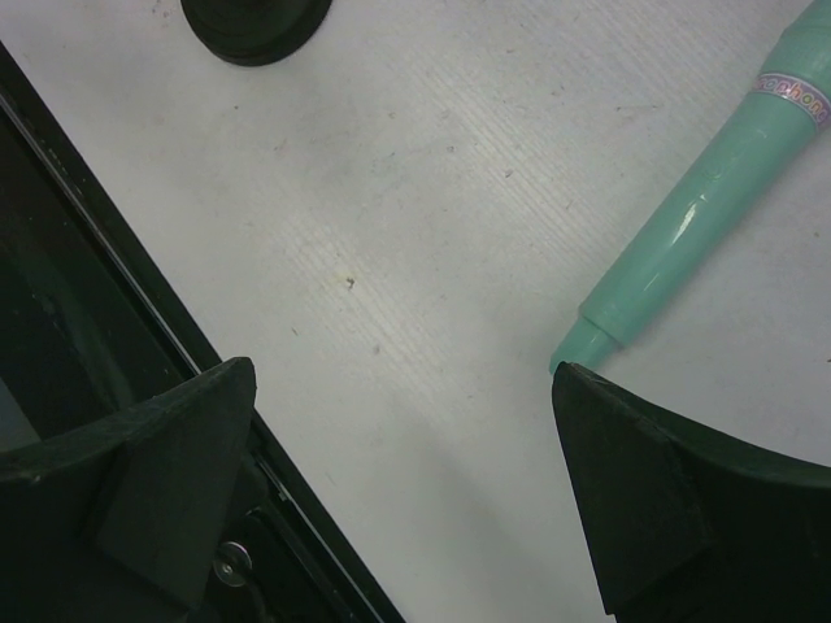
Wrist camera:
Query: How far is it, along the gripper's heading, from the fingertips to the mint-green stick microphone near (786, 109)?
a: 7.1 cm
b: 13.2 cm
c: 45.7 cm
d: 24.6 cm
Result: b
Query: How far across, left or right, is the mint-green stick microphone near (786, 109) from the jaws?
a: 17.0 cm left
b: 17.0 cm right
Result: b
